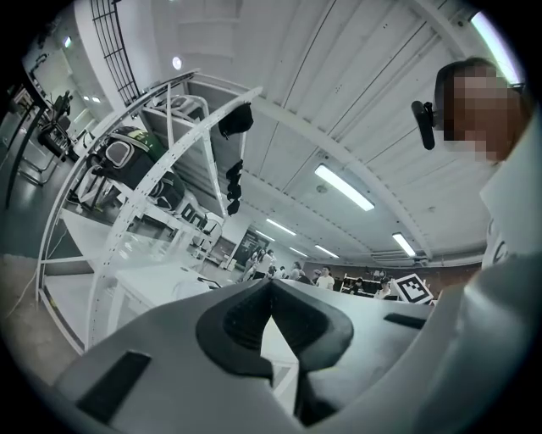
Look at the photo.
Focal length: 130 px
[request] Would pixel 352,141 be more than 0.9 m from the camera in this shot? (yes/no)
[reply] Yes.
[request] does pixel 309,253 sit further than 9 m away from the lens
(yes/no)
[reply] No.
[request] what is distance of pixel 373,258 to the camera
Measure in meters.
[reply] About 3.87 m.
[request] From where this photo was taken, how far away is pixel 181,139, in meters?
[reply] About 0.43 m.
